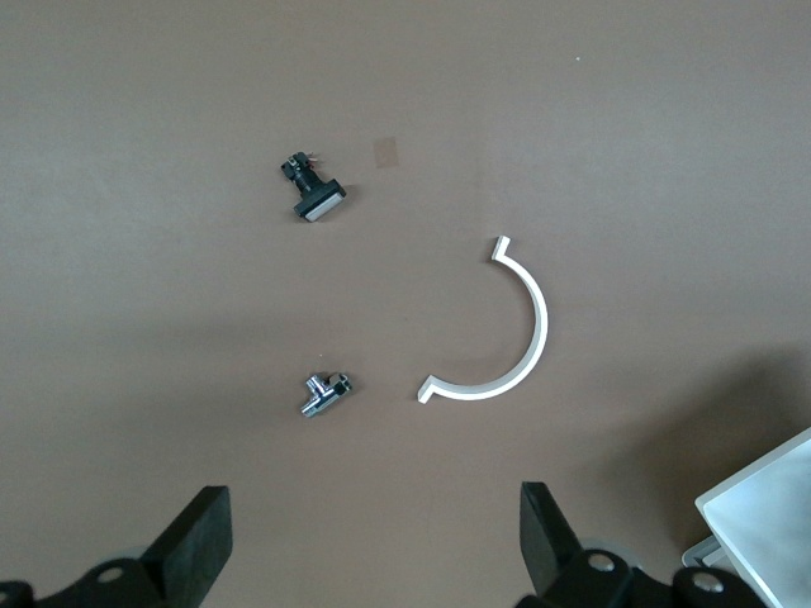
> For alignment with the curved strip at [432, 386], is a rightward move of the end effector required?
A) No B) Yes
B
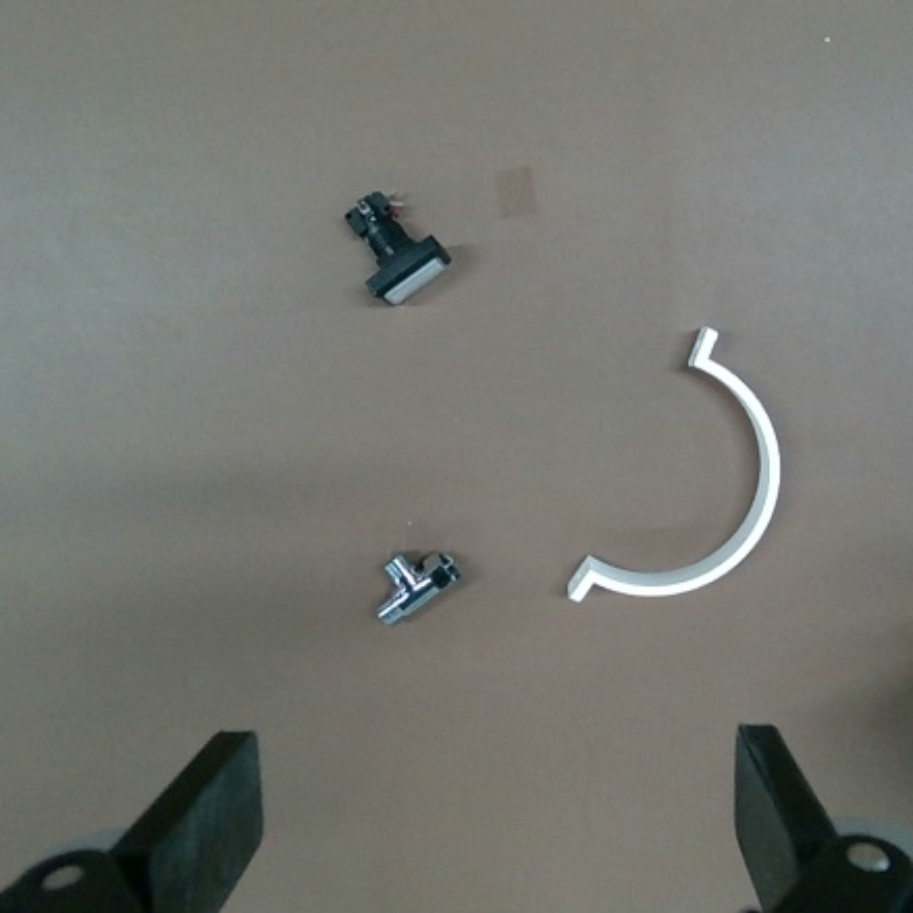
> For alignment with the curved strip at [595, 572], is a rightward move of the end effector required?
A) Yes B) No
A
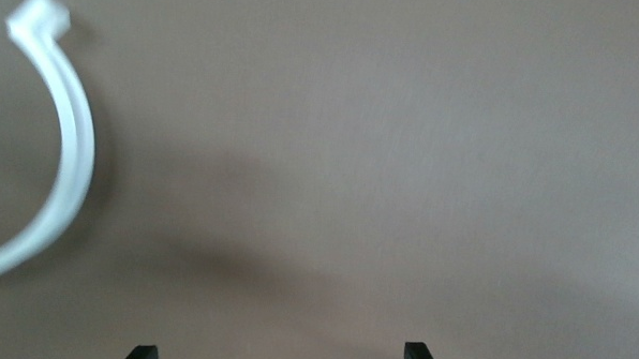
> For alignment with the curved strip at [39, 20], is a rightward move of the end effector required?
A) Yes B) No
B
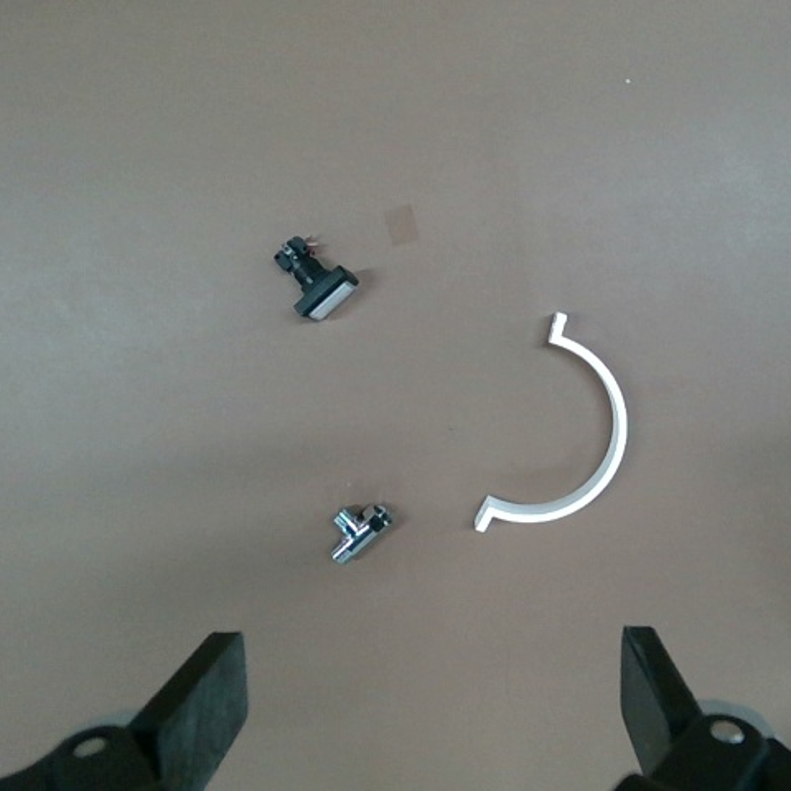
> For alignment with the white curved strip at [495, 510], is a rightward move of the end effector required?
A) No B) Yes
B
